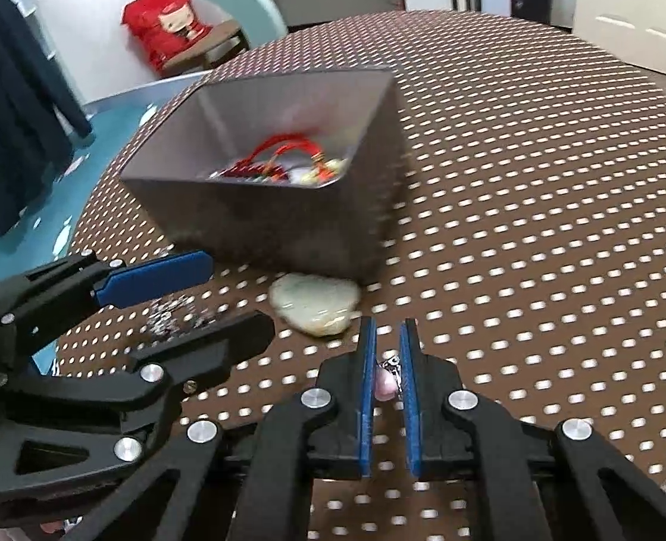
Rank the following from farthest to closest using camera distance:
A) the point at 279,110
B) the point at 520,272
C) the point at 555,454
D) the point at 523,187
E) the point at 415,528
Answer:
the point at 279,110, the point at 523,187, the point at 520,272, the point at 415,528, the point at 555,454

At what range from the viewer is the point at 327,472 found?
69mm

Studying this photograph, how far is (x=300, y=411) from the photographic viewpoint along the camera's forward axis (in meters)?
0.078

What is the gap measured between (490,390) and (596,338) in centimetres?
5.6

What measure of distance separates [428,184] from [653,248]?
5.51 inches

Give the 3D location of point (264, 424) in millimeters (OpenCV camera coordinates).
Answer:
(-16, 33, 75)

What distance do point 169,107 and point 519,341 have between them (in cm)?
43.2

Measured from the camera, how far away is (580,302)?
145 millimetres

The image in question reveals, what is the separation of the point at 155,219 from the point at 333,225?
127mm

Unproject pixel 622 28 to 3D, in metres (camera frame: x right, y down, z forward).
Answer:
(1.501, -1.276, 1.171)

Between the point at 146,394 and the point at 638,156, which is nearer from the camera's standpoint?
the point at 146,394

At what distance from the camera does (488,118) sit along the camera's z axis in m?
0.233

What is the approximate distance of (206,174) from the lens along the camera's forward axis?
25.5 cm

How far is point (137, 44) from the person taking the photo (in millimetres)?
1429

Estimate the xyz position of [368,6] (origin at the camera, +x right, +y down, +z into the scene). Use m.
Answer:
(0.164, -1.632, 1.855)

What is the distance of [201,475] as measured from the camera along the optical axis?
60mm

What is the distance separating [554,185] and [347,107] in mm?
133

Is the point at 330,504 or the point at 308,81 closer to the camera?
the point at 330,504

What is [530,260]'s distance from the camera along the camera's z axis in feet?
0.540

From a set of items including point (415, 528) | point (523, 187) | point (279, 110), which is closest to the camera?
point (415, 528)

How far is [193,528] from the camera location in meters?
0.050

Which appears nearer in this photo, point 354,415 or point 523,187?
point 354,415
